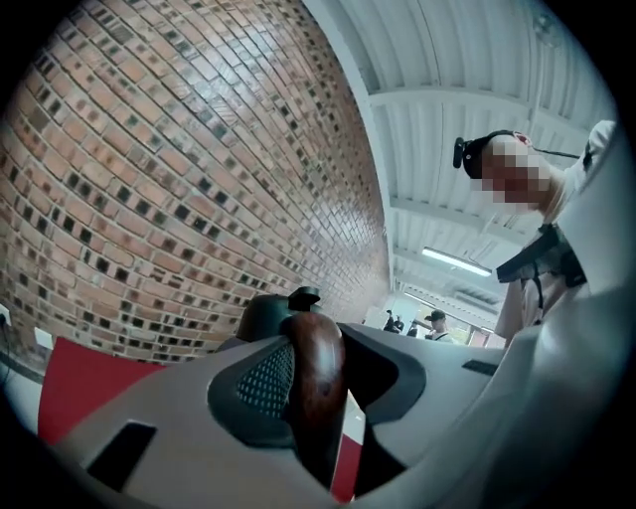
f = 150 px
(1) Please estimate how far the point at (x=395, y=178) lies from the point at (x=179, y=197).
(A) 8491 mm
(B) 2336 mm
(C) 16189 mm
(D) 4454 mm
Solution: (B) 2336 mm
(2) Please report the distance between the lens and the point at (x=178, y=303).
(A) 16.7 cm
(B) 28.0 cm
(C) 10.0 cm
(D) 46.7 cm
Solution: (D) 46.7 cm
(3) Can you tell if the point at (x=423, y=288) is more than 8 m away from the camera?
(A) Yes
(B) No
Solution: (B) No
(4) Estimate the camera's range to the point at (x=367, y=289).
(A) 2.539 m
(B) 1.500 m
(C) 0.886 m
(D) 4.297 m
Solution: (A) 2.539 m
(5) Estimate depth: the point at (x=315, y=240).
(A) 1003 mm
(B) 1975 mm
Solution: (A) 1003 mm
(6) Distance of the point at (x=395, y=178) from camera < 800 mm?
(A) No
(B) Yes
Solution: (A) No
